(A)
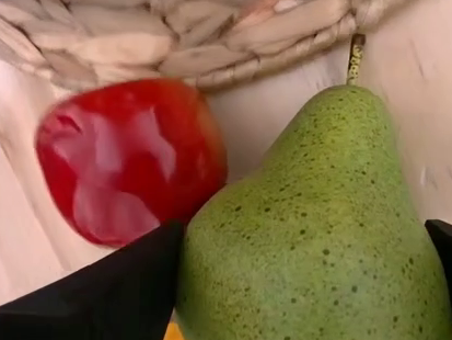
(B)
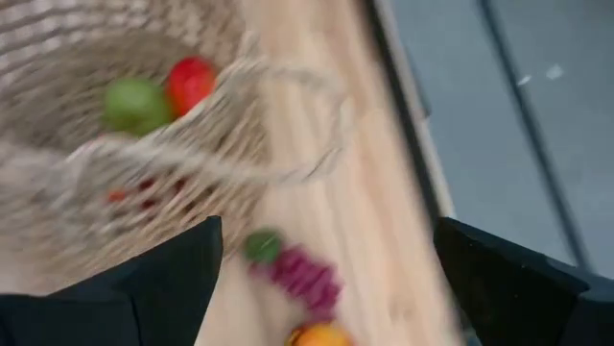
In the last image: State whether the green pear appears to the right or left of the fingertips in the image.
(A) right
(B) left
B
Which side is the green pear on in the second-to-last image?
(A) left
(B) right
B
